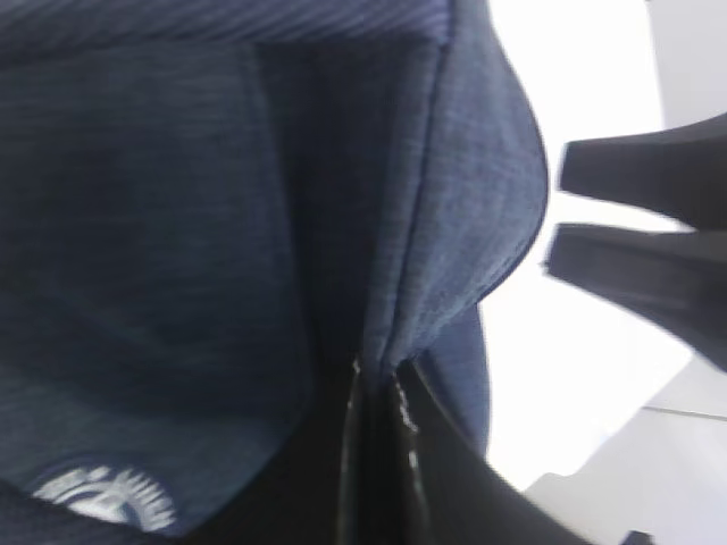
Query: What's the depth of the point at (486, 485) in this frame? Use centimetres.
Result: Approximately 7.3 centimetres.
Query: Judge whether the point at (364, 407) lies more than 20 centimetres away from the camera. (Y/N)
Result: N.
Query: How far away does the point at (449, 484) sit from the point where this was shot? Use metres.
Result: Approximately 0.073 metres.
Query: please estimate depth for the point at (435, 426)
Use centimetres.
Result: Approximately 8.9 centimetres.
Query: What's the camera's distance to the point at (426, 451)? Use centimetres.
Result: Approximately 8.1 centimetres.
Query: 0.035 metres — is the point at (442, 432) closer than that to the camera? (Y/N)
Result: N.
